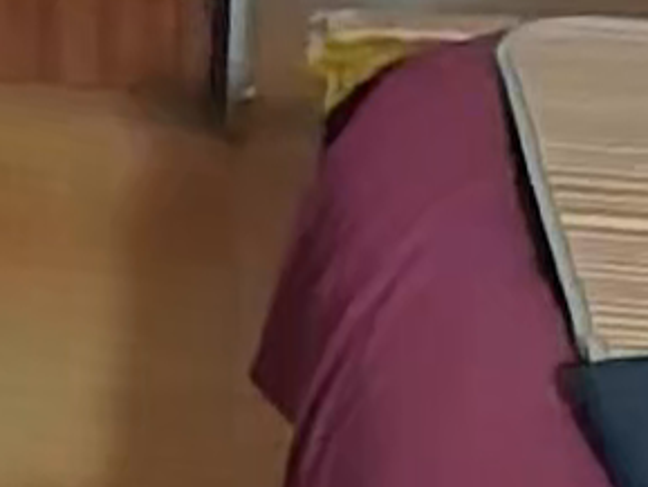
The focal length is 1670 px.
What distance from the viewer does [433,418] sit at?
690mm

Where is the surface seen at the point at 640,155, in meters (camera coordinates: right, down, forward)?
(0.156, -0.043, 0.837)

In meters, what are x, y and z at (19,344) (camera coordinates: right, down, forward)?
(-0.261, 0.086, 1.423)

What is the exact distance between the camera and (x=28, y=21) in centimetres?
183.8

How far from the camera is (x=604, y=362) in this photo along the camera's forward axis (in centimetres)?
68.9

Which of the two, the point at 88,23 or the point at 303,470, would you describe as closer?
the point at 303,470

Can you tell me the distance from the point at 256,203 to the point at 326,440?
1058mm

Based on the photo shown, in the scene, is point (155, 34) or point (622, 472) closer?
point (622, 472)

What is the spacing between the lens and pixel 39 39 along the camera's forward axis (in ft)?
6.07

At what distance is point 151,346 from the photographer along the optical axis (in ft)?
4.57

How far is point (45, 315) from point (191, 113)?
0.43 m

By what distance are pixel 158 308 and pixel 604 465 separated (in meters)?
0.95

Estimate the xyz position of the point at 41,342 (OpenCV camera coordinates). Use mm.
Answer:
(-243, 85, 1428)

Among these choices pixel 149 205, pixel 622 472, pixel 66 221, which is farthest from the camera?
pixel 149 205

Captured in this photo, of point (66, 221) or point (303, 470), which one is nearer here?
point (303, 470)

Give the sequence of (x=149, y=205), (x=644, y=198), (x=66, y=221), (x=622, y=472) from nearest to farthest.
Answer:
1. (x=622, y=472)
2. (x=644, y=198)
3. (x=66, y=221)
4. (x=149, y=205)

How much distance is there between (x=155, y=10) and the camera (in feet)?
5.94

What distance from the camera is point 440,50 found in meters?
0.94

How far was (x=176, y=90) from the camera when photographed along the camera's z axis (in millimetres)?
1827

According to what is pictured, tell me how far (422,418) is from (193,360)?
701mm

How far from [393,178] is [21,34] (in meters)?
1.09

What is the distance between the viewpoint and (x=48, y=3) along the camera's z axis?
180.8cm

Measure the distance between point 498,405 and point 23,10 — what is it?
1251 mm
